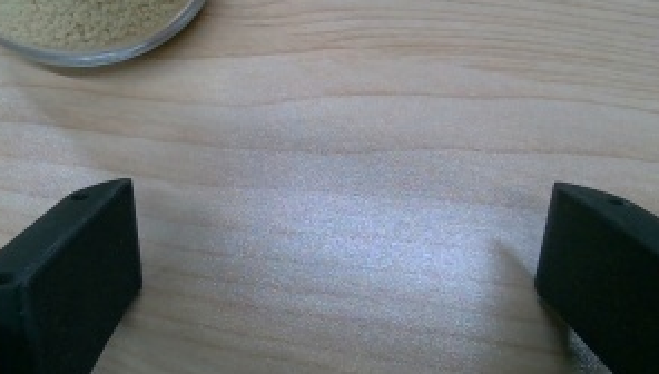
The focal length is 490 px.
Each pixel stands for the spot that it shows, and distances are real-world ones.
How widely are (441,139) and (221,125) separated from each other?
1.36 inches

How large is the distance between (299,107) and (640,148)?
0.177ft

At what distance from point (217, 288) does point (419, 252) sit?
2.8 cm

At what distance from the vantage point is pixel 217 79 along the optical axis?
7.9cm

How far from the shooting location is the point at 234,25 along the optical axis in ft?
0.279

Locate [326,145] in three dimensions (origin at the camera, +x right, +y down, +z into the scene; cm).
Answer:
(-0.1, -0.6, 7.5)

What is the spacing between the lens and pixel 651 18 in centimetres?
9.3

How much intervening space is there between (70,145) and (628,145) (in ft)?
0.286

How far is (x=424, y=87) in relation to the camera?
81 millimetres

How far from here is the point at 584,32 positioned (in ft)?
0.295

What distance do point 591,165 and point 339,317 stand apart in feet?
0.149

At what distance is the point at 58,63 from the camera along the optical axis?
72mm

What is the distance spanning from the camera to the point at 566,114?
3.18 inches

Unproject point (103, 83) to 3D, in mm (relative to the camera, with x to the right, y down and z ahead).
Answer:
(-38, -17, 78)

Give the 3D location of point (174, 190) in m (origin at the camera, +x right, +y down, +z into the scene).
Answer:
(-0.023, 0.000, 0.070)

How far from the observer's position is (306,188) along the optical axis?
0.234ft

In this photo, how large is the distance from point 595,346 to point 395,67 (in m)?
0.050

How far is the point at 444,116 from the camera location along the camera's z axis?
7.9 cm
